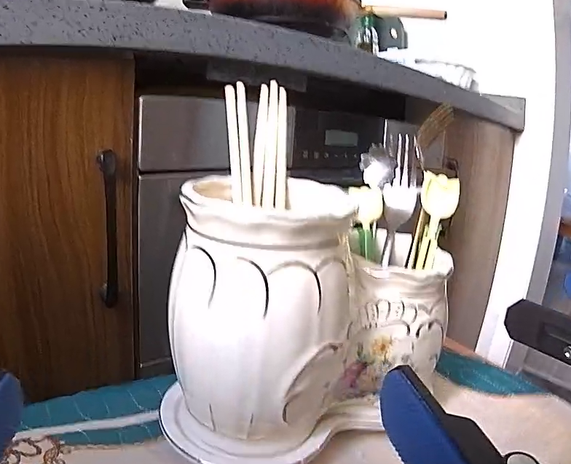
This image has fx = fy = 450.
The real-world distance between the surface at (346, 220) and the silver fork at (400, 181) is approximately 12.8 cm.
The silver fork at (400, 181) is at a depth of 30.8 cm.
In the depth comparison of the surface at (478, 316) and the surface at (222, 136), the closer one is the surface at (222, 136).
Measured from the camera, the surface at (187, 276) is 19.7 cm away.
